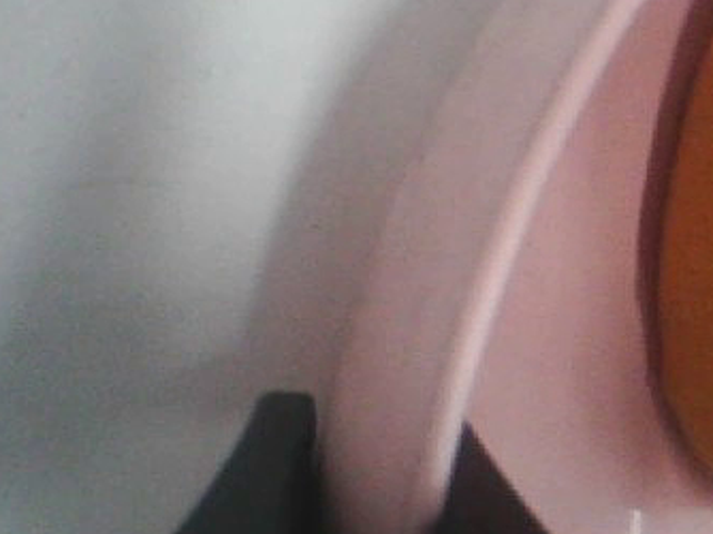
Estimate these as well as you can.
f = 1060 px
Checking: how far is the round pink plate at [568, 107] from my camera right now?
I'd estimate 94 millimeters.
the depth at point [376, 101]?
Somewhere near 145 millimeters.
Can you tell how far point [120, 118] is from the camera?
Roughly 124 millimeters.
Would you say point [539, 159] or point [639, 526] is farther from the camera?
It would be point [639, 526].
